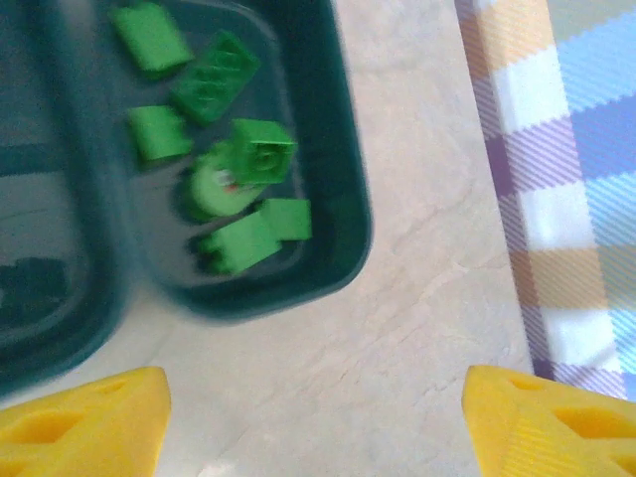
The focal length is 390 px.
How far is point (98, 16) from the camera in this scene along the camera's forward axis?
0.24 meters

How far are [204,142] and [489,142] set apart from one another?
1.521ft

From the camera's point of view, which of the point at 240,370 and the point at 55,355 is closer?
the point at 55,355

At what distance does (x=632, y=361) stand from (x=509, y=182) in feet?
0.94

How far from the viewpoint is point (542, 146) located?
0.53 m

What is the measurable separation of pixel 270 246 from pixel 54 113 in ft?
0.50

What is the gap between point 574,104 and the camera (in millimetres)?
488

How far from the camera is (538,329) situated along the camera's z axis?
0.60 metres

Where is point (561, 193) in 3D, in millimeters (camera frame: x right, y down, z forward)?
(339, -63, 525)

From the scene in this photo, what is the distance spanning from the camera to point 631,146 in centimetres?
45.5

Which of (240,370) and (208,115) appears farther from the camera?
(240,370)

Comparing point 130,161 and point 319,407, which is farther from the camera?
point 319,407

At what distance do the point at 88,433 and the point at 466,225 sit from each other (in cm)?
46.6

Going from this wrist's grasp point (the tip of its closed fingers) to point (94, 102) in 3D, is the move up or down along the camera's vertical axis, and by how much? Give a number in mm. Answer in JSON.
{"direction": "up", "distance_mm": 101}

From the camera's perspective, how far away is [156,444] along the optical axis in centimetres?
8.7

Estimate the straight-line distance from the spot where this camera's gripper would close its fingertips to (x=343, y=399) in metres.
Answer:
0.27

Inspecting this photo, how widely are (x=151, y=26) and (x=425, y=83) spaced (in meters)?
0.31

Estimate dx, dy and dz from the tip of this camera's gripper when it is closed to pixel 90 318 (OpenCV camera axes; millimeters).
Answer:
(-116, 6, 108)

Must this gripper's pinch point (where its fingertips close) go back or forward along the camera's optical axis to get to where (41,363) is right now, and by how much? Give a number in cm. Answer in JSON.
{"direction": "forward", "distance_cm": 8.2}

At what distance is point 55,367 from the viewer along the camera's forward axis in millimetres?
168

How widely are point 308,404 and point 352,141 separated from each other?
0.21 m

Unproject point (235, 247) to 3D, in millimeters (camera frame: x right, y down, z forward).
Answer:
(-51, 5, 258)

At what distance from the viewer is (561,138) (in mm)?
508

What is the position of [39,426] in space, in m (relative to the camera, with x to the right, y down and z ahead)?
(-0.050, 0.034, 0.070)

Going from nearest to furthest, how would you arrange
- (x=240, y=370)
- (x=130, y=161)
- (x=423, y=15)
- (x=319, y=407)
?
(x=130, y=161) < (x=240, y=370) < (x=319, y=407) < (x=423, y=15)

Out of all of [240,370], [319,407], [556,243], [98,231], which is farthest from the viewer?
[556,243]

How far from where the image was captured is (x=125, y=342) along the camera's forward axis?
0.25 m
